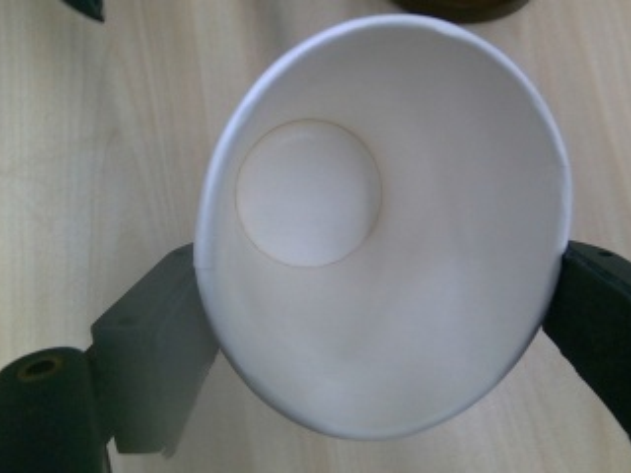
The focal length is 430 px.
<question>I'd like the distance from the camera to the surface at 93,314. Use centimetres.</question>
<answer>Around 17.3 cm.</answer>
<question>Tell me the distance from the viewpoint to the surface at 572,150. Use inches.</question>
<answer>Around 7.5 in.</answer>
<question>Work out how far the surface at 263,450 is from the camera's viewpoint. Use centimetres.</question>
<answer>Around 16.5 cm.</answer>
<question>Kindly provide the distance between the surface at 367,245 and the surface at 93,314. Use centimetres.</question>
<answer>Around 11.0 cm.</answer>
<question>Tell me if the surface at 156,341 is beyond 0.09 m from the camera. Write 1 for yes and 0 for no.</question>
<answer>0</answer>
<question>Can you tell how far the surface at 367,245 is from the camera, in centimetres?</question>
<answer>Around 15.8 cm.</answer>
